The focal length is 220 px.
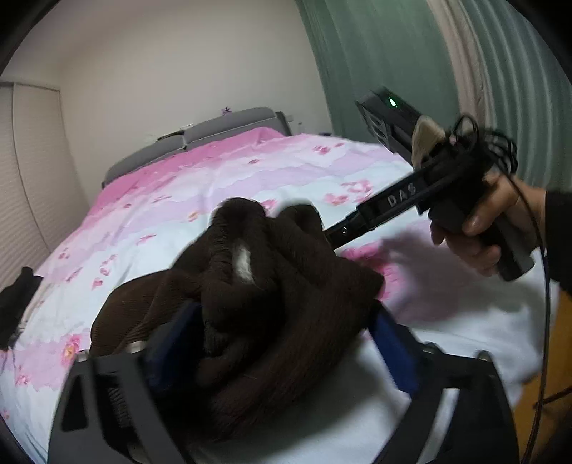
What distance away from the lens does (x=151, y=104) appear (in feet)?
5.226

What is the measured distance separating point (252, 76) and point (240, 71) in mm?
145

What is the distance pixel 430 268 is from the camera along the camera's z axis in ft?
0.684

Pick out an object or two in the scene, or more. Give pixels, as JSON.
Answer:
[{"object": "bunched brown pants", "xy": [257, 286]}]

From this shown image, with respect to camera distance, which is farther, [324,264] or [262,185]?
[262,185]

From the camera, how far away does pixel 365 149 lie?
0.590 m

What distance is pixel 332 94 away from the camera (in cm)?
179.5

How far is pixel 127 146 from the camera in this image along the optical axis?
1.678m

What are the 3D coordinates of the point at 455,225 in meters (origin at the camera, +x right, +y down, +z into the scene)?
(0.138, -0.014, 0.136)

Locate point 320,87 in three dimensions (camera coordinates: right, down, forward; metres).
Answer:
(0.406, -1.696, 1.949)

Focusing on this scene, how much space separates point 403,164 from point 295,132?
1979 millimetres

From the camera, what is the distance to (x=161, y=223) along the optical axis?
0.445m

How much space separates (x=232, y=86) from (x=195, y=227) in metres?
2.094

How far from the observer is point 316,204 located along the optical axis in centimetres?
38.1

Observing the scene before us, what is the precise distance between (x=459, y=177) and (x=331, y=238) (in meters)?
0.116

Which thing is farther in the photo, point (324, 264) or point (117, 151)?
point (117, 151)

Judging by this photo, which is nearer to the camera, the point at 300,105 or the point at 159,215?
the point at 159,215

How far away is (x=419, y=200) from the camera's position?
124mm
